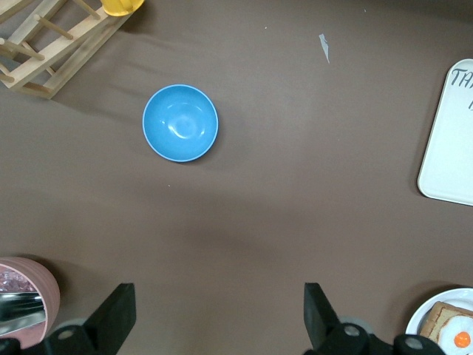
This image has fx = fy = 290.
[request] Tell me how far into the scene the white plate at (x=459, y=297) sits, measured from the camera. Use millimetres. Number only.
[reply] 571
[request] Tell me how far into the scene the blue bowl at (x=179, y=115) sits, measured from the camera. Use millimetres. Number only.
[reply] 535
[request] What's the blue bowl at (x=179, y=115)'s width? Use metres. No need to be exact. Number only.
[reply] 0.13
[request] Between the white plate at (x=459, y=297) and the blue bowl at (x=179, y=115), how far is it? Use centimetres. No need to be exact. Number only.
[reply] 66
